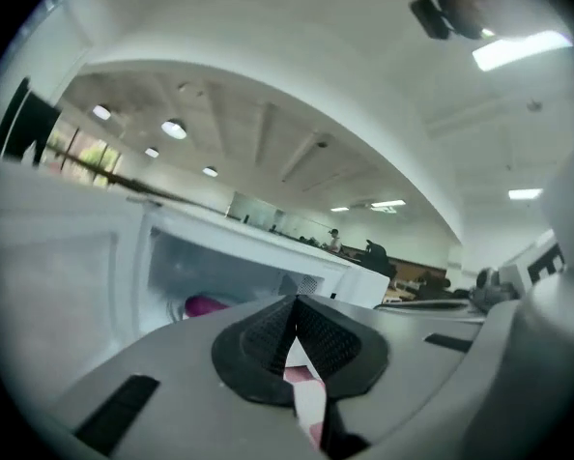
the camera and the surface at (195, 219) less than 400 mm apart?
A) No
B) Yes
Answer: B
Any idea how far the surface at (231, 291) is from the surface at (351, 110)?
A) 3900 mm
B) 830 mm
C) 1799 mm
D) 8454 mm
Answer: C
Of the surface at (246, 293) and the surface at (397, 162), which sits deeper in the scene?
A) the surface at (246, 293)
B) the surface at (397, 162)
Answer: B
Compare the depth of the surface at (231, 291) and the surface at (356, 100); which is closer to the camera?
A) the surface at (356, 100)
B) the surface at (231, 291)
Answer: B
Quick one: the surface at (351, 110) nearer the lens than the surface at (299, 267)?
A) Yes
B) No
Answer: B
